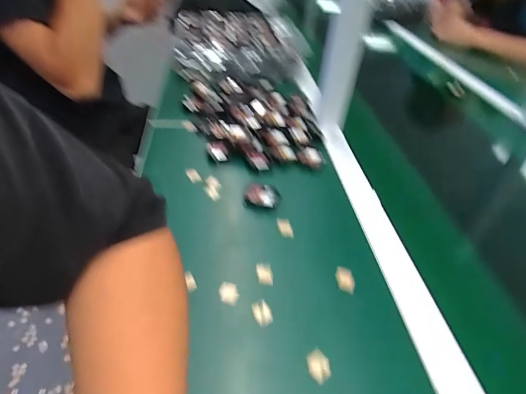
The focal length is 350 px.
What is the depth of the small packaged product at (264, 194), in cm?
47.5
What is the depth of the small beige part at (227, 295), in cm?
36.2
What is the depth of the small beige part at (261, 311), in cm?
34.6
